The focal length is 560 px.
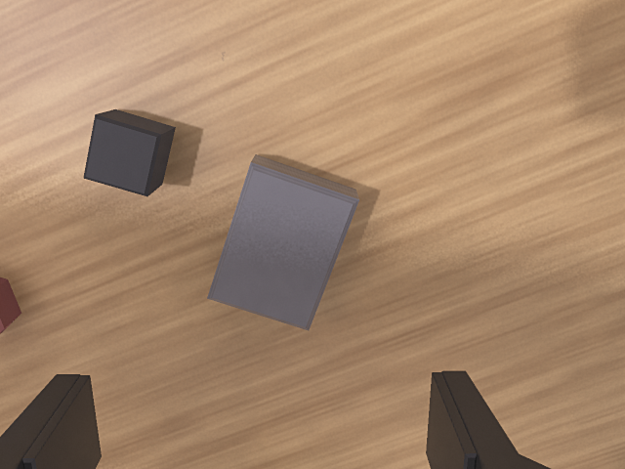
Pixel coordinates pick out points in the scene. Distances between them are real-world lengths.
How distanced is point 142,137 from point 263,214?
0.035 m

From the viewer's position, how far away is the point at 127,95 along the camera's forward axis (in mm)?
148

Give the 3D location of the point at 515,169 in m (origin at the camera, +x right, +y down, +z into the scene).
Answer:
(0.056, -0.018, 0.154)

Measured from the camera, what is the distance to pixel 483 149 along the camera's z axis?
0.500ft

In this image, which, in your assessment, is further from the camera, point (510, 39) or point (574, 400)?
point (574, 400)

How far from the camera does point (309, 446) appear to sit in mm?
181

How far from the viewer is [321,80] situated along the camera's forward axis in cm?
14.7

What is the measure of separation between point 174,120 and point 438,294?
90 millimetres

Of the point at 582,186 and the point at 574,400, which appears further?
the point at 574,400

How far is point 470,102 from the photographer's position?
0.488ft

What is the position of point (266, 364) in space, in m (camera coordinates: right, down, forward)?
(-0.014, 0.040, 0.172)

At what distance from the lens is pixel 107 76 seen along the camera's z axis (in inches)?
5.78

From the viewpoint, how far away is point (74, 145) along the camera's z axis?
0.152 m

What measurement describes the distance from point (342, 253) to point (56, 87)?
0.089 m

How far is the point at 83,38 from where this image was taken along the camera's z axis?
14.4cm

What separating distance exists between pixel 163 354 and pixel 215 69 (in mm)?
86
